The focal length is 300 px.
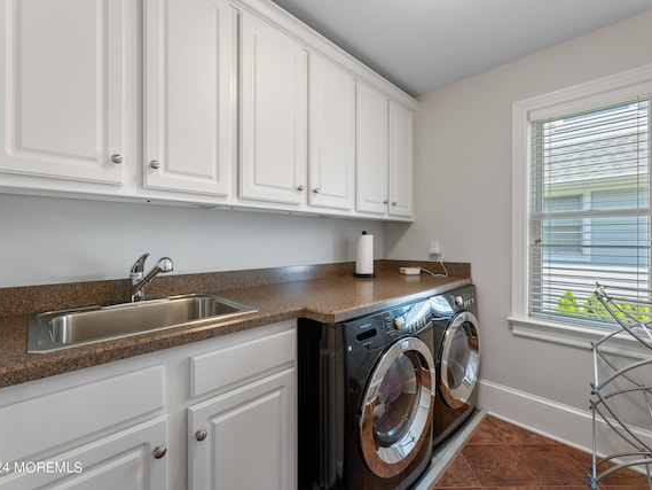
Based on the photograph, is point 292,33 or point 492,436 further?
point 492,436

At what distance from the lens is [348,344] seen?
114 centimetres

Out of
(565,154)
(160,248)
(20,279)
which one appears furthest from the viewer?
(565,154)

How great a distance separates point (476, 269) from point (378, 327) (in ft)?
4.15

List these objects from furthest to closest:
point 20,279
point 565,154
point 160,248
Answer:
point 565,154 > point 160,248 > point 20,279

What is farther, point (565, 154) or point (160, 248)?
point (565, 154)

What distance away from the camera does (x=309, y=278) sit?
2125 mm

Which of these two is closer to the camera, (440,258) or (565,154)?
(565,154)

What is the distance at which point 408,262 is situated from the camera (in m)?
2.54

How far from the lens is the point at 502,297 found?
2040 mm

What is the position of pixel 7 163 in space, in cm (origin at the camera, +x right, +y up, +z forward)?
(-92, 24, 90)

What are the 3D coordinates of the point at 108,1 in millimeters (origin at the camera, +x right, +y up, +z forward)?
(-746, 835, 1054)

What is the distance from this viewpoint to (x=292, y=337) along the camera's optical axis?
1.22 m

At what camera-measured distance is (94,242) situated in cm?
132

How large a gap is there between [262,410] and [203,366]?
0.30 meters

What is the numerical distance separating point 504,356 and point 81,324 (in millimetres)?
2386

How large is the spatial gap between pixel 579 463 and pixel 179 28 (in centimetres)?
287

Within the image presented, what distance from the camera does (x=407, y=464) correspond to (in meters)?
1.38

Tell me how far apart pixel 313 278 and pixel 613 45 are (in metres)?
2.22

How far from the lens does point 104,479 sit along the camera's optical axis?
81 centimetres

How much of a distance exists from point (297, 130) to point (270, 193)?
39cm

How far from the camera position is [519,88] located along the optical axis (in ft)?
6.44

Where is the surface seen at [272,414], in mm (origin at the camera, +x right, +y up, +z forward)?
(-200, -636, 1133)
